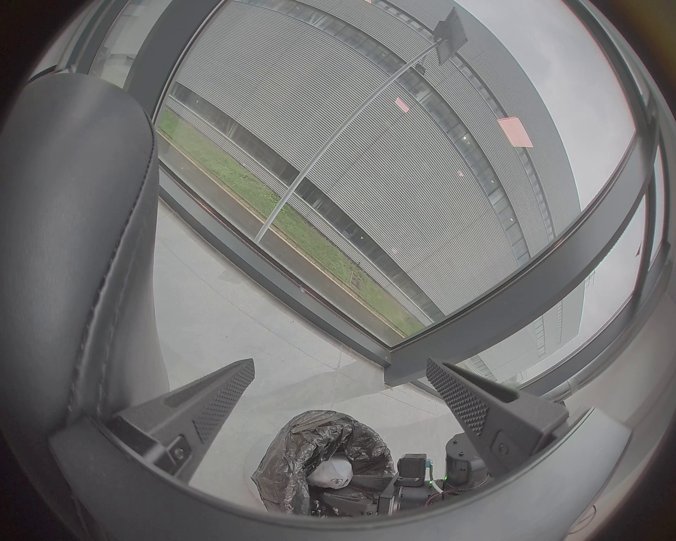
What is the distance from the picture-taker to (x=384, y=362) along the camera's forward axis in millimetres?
754

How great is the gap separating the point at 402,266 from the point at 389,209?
0.196 metres

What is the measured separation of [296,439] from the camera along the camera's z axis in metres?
0.207

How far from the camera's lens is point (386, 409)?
63.2 centimetres

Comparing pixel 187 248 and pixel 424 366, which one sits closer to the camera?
pixel 187 248

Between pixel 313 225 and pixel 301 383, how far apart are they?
0.477 m

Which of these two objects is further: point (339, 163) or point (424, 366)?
point (424, 366)

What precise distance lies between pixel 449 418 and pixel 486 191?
1.320 m

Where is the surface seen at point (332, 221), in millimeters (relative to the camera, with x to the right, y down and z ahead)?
(-16, -148, 536)

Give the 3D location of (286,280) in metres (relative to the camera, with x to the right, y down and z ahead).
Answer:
(-0.182, 0.031, 0.632)

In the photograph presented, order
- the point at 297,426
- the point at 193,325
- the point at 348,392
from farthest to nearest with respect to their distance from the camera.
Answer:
the point at 348,392, the point at 193,325, the point at 297,426

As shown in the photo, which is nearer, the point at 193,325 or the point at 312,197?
the point at 193,325

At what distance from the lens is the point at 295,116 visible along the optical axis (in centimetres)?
38.6

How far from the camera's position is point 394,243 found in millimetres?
545

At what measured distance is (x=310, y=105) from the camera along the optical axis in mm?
367

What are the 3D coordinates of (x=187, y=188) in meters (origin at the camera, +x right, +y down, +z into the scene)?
(-0.542, -0.298, 0.510)

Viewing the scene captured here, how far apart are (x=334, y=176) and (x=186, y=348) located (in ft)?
1.865

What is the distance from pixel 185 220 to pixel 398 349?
3.267 ft

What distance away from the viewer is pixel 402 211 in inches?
19.32

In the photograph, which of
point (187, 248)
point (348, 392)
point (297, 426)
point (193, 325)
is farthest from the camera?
point (348, 392)

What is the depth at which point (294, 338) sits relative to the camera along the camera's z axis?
56.6 cm

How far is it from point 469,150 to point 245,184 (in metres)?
0.652

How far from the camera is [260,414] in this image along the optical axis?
35.7cm
